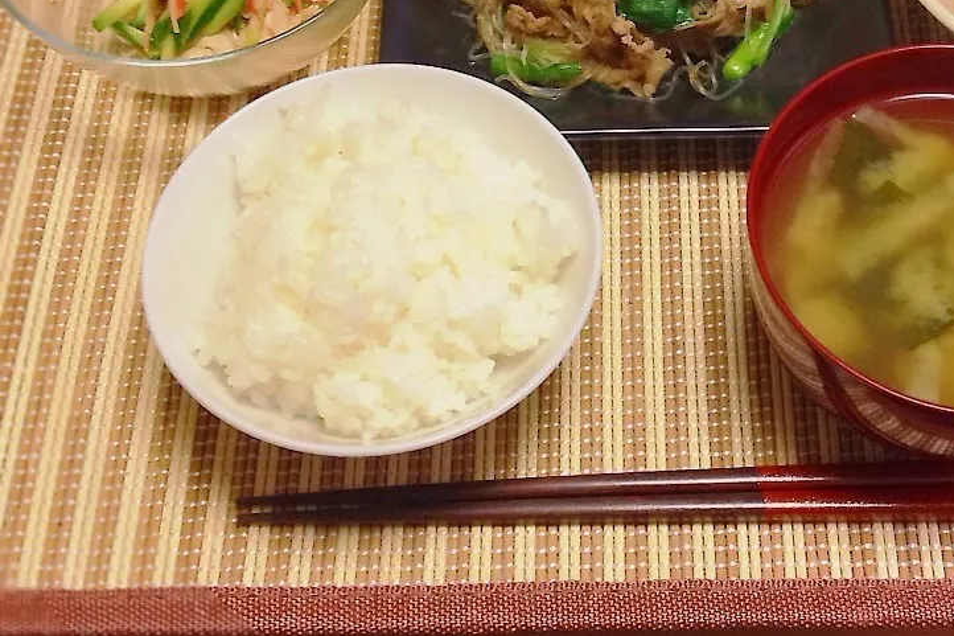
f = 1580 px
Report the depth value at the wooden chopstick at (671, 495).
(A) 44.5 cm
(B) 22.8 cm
(A)
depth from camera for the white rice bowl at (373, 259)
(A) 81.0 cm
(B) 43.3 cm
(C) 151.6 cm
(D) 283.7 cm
(B)
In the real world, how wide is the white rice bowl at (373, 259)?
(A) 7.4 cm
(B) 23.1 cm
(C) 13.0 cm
(C)
